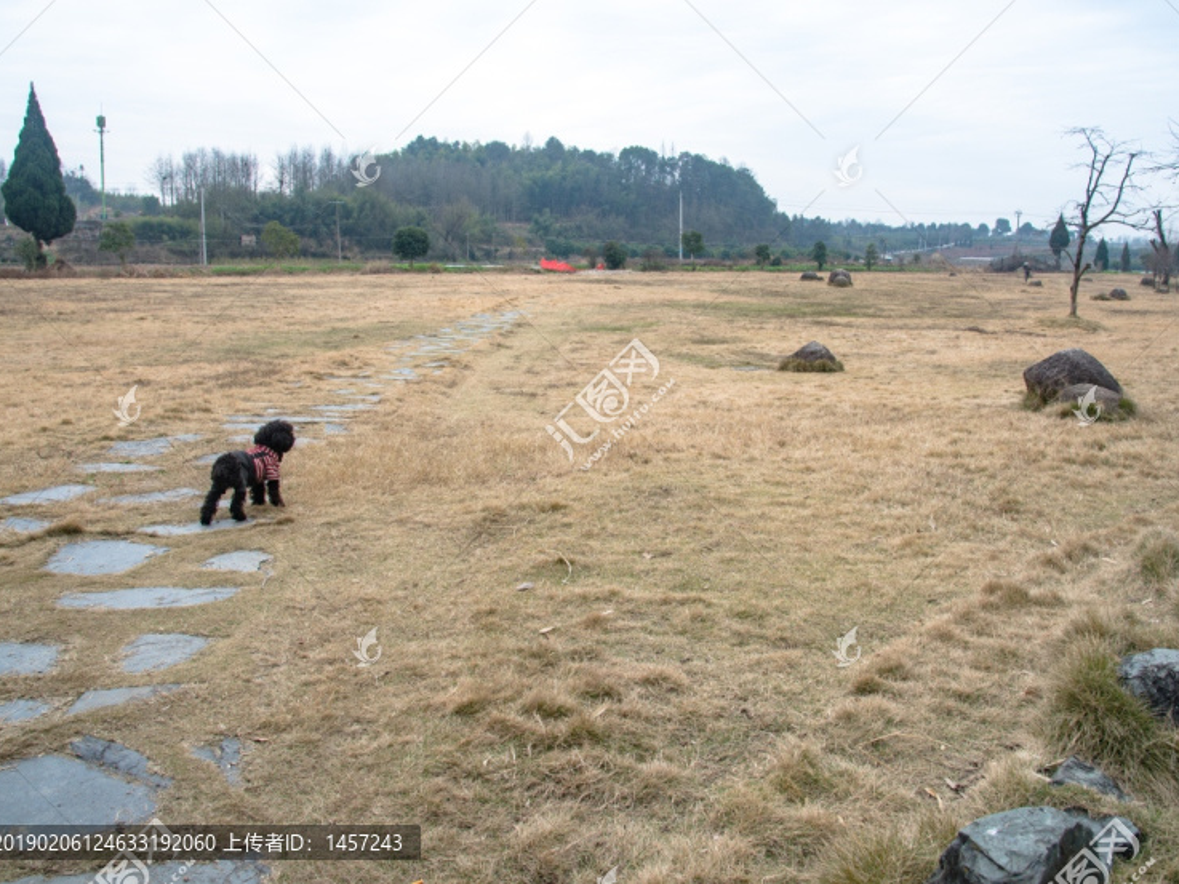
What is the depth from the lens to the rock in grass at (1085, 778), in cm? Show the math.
Edges: (1050, 777), (1127, 795)
Physical size parallel to the image plane ≈ 26.5 cm
Size in pixels = √((1127 - 1050)² + (795 - 777)²) = 79 px
Focal length ≈ 850 px
Distance = focal length · physical size / size in pixels = 850 · 26.5 / 79 = 285.1 cm
